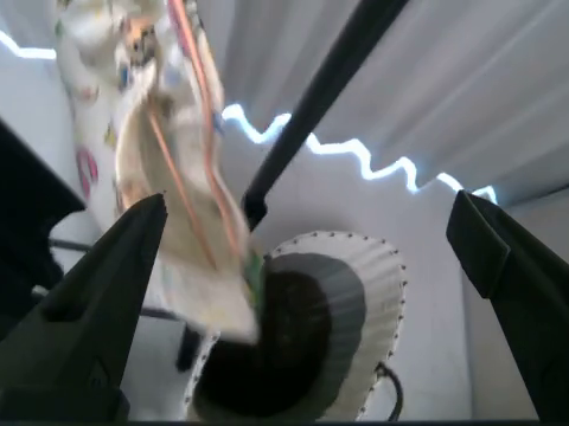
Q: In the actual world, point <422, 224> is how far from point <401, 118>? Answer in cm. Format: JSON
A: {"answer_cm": 40.6}
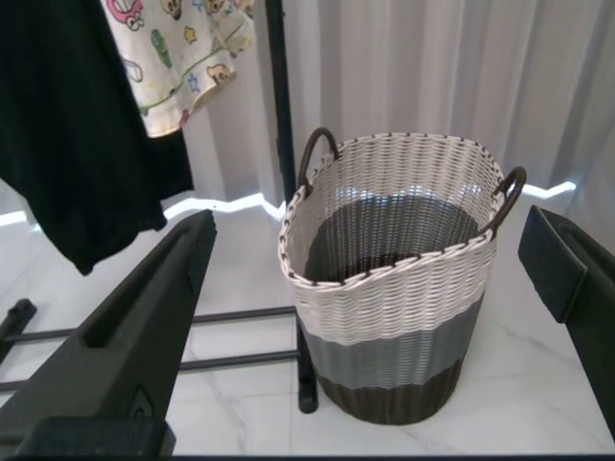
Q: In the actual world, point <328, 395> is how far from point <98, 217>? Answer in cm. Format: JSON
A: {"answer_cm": 54.2}
